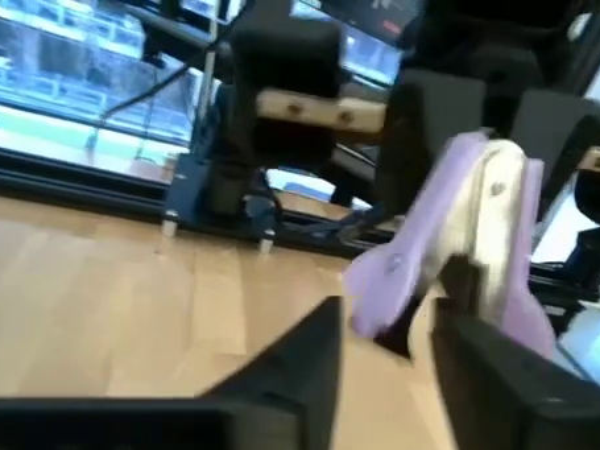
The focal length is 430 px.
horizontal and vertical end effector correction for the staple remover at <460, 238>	right 0.02 metres, up 0.02 metres
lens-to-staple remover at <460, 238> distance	0.11 metres
